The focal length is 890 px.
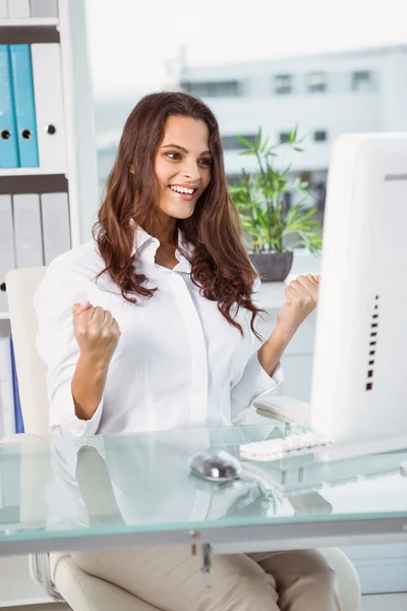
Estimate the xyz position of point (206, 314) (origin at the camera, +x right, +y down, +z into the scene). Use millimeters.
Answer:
(5, 18, 1886)

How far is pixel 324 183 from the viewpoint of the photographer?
326 cm

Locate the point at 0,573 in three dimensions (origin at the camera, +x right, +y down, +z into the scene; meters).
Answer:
(-0.61, 0.81, 2.67)

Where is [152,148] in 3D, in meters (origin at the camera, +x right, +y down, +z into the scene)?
(-0.11, -0.33, 1.87)

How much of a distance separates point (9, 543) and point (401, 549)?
1915mm

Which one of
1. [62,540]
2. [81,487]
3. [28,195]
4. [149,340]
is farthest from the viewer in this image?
[28,195]

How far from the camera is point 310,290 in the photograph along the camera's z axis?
1.70 m

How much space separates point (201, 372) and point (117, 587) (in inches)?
19.6

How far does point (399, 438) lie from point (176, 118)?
36.9 inches

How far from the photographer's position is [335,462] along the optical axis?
1.25 metres

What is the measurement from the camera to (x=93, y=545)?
3.31 ft

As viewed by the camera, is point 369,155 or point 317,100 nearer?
point 369,155

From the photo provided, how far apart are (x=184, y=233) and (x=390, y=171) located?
0.97 metres

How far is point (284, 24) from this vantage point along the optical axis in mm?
3152

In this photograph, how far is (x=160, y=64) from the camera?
3.12 m

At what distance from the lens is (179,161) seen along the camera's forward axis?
1.88 meters

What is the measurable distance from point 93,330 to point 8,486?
0.32 metres

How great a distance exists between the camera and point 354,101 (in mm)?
3262

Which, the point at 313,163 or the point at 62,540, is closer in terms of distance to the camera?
the point at 62,540

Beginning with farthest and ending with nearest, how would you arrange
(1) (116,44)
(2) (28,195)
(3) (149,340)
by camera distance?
(1) (116,44)
(2) (28,195)
(3) (149,340)

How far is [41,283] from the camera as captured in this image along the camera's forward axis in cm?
189

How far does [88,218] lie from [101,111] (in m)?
0.39

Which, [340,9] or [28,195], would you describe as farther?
[340,9]
